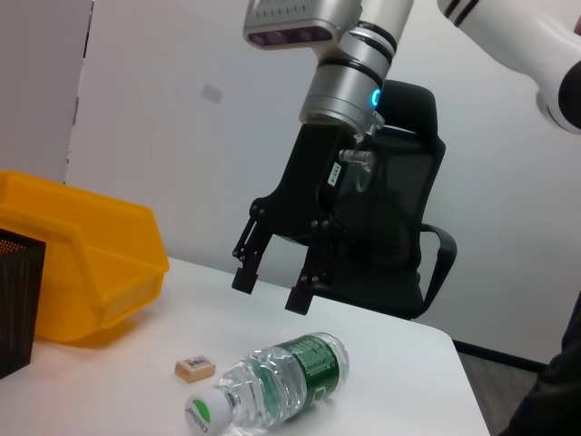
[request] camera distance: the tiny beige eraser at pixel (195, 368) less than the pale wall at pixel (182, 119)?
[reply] yes
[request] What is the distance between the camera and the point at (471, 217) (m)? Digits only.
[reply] 2.48
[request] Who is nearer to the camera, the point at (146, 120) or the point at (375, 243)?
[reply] point at (146, 120)
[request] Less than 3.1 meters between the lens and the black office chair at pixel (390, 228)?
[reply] yes
